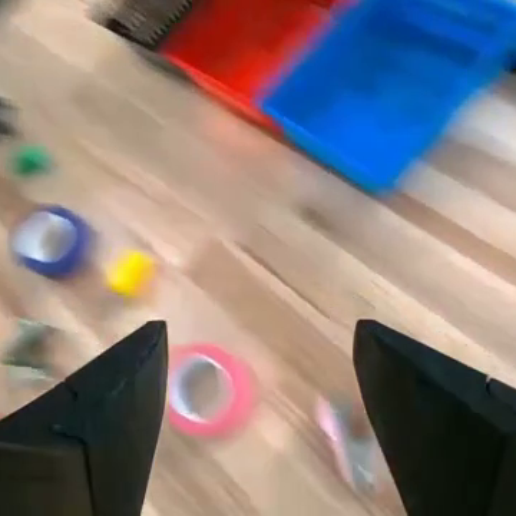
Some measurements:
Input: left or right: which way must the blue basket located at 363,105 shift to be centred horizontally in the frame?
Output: Left.
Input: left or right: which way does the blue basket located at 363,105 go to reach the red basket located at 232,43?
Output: Left.
